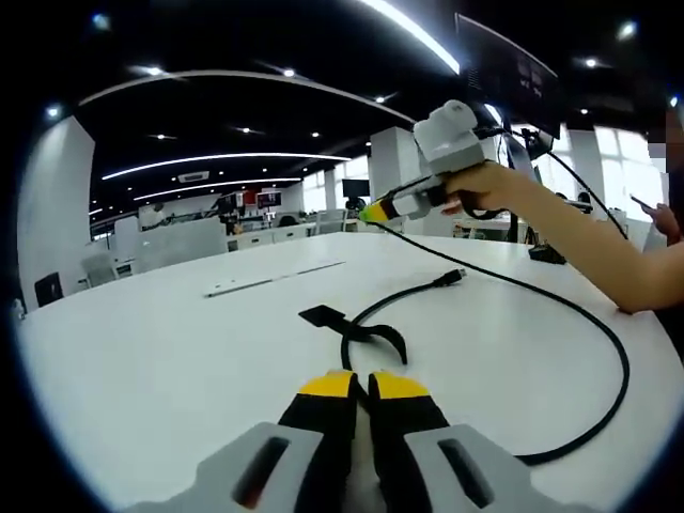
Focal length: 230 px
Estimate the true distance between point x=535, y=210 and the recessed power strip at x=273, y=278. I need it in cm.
41 cm

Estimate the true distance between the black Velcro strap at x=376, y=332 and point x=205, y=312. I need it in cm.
23 cm

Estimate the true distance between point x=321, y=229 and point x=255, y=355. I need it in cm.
262 cm

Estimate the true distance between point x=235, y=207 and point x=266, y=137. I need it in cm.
175 cm

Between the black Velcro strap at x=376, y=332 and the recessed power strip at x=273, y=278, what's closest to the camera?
the black Velcro strap

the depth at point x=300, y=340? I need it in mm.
186 mm

